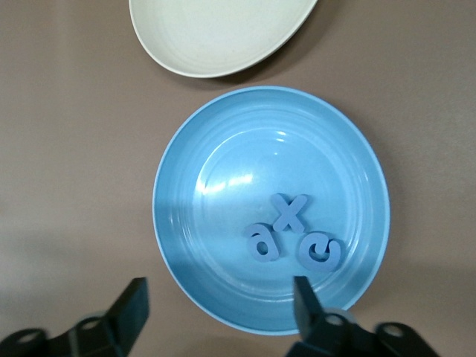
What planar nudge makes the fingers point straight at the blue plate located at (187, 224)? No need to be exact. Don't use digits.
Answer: Left by four centimetres; up by zero centimetres
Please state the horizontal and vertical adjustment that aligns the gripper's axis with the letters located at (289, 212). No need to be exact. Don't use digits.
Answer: Right by five centimetres; up by two centimetres
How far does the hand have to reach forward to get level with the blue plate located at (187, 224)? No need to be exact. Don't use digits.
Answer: Twelve centimetres
